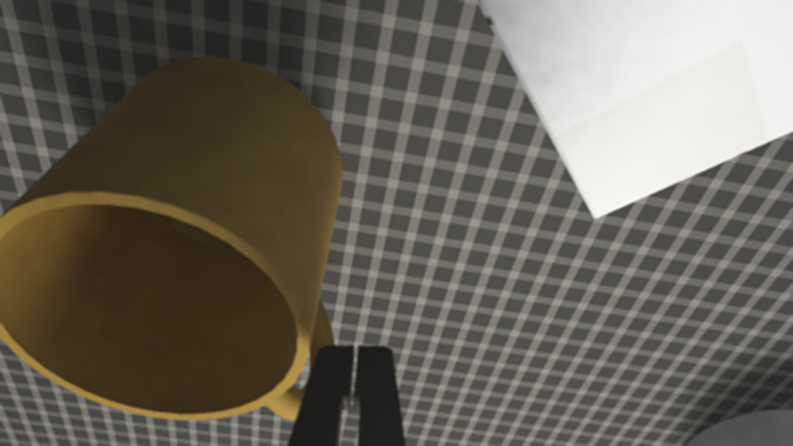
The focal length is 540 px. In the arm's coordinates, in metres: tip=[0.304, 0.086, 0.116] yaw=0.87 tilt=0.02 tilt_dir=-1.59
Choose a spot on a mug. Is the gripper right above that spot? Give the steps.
Mug: pixel (167, 278)
Going straight down, the gripper lands at: (374, 186)
Gap right in the picture ≈ -0.072 m
Gap up in the picture ≈ -0.023 m
Picture right, in the arm's axes = (cos(yaw), sin(yaw)) = (cos(0.87), sin(0.87)) = (0.645, 0.764)
Picture up, in the arm's axes = (-sin(yaw), cos(yaw)) = (-0.764, 0.645)
Move = gap right × picture right + gap up × picture up = -0.072 × (0.645, 0.764) + (-0.023) × (-0.764, 0.645) = (-0.029, -0.070) m
Goal = tip + move = (0.304, 0.086) + (-0.029, -0.070) = (0.275, 0.016) m
Distance to move = √((-0.029)² + (-0.070)²) = 0.076 m
Lined up (within 0.02 m)? 0.076 ≥ 0.02, so no
